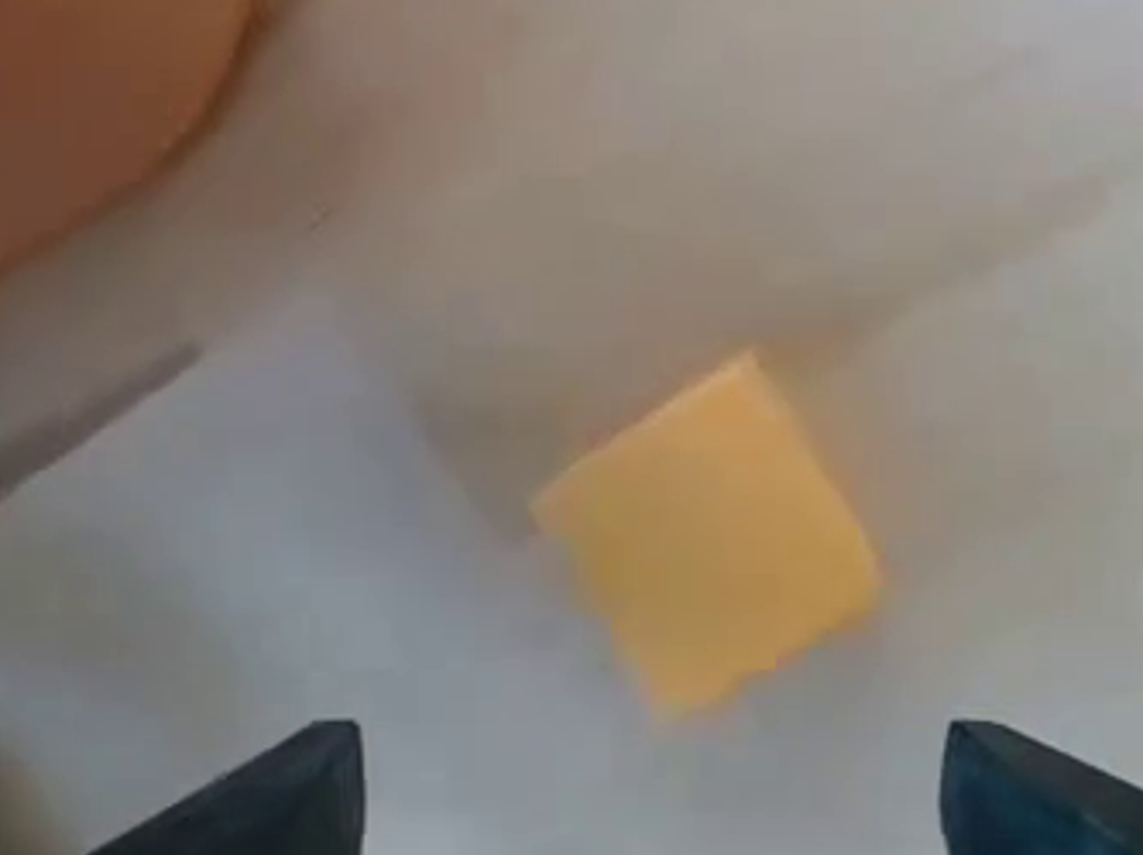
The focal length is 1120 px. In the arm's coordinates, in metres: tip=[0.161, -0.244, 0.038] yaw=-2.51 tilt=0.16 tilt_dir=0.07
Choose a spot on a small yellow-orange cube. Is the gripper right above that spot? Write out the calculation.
Small yellow-orange cube: pixel (708, 575)
Going straight down, the gripper lands at: (676, 695)
Gap right in the picture ≈ 0.003 m
Gap up in the picture ≈ 0.014 m
Picture right, in the arm's axes = (cos(yaw), sin(yaw)) = (cos(-2.51), sin(-2.51)) = (-0.807, -0.590)
Picture up, in the arm's axes = (-sin(yaw), cos(yaw)) = (0.590, -0.807)
Move = gap right * picture right + gap up * picture up = 0.003 * (-0.807, -0.590) + 0.014 * (0.590, -0.807) = (0.006, -0.013) m
Goal = tip + move = (0.161, -0.244) + (0.006, -0.013) = (0.167, -0.257) m
Distance to move = sqrt(0.006^2 + (-0.013)^2) = 0.014 m
Lined up (within 0.02 m)? 0.014 < 0.02, so yes
